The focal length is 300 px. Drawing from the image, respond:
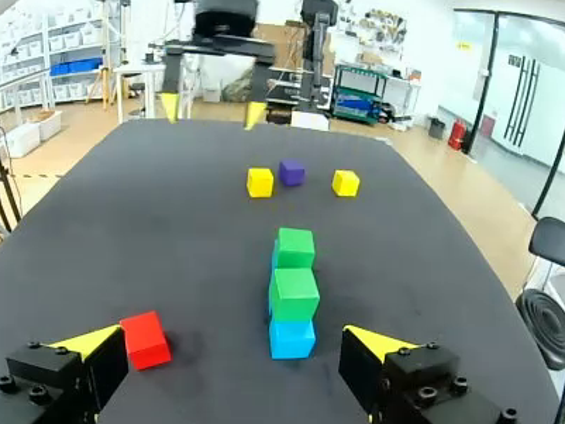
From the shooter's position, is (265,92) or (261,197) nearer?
(265,92)

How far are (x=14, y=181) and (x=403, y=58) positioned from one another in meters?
5.04

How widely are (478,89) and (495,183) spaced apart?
1561 mm

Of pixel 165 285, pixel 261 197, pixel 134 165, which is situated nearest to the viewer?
pixel 165 285

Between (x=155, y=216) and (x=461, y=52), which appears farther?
(x=461, y=52)

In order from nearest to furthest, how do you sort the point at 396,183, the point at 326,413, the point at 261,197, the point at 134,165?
the point at 326,413 → the point at 261,197 → the point at 134,165 → the point at 396,183

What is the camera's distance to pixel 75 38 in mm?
2990

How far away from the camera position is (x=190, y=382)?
186mm

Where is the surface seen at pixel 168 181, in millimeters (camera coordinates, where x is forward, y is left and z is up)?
(422, 169, 48)

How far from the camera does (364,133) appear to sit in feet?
11.28

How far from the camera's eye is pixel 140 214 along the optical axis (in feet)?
1.13

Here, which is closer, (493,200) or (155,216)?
(155,216)

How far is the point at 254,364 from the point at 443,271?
0.870 feet

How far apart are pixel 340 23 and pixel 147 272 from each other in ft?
14.66

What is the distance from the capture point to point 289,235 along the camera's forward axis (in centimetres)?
25.7

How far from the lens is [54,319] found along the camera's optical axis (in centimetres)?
19.6

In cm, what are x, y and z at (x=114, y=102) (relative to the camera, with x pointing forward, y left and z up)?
(343.0, 224.4, 155.8)

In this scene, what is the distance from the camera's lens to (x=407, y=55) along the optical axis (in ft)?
12.70

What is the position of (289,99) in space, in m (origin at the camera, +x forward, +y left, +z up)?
(3.676, -0.117, 1.458)

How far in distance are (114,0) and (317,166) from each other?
13.918 feet

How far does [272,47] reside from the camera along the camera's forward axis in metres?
0.32

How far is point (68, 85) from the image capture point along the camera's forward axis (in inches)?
132.06

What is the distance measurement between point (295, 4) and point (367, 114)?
181.2 cm
